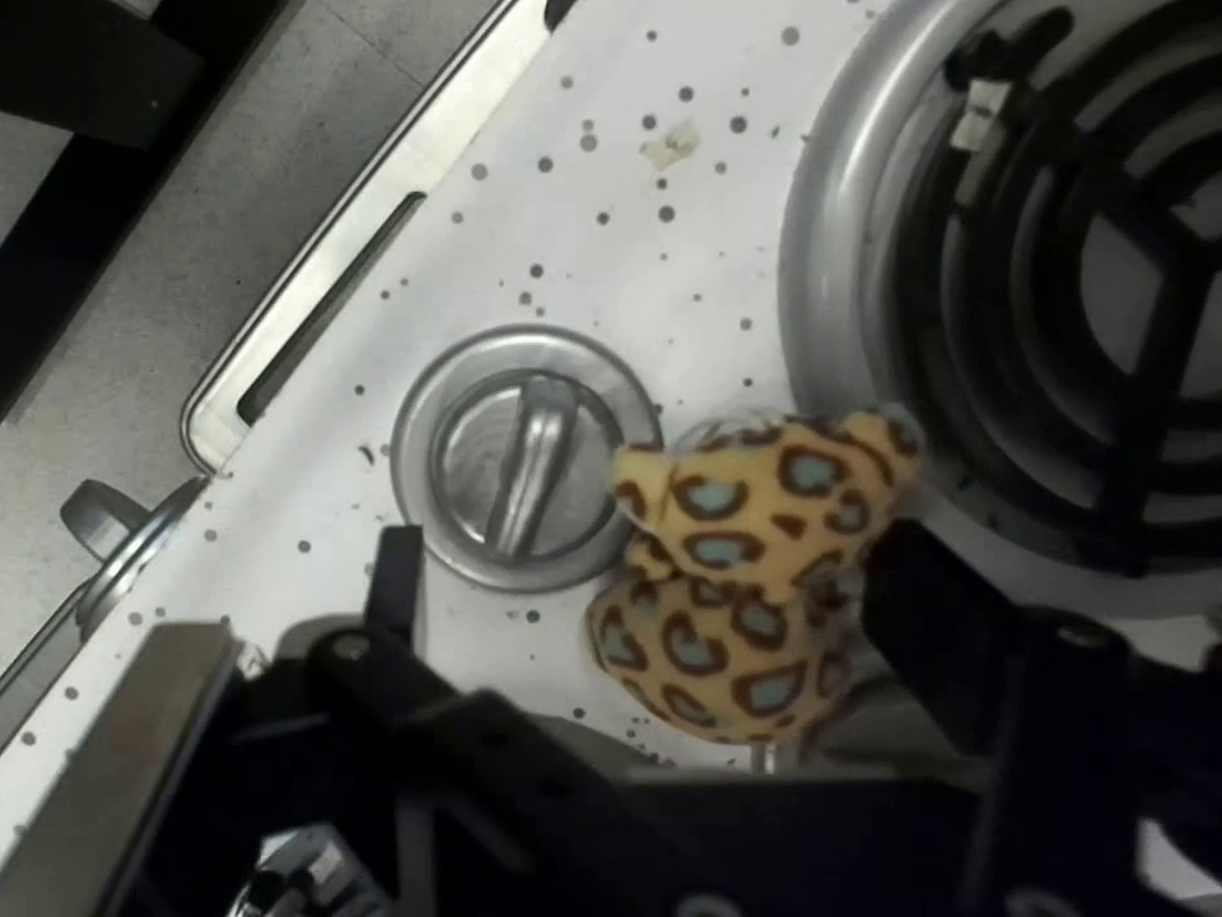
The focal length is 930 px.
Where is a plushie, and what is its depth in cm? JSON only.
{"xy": [737, 586], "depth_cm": 15.3}
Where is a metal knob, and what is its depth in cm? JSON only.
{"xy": [526, 459], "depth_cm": 18.3}
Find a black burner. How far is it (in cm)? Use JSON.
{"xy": [1119, 280], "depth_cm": 16.7}
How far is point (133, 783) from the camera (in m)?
0.088
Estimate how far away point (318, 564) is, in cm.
19.6
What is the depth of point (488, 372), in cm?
18.3
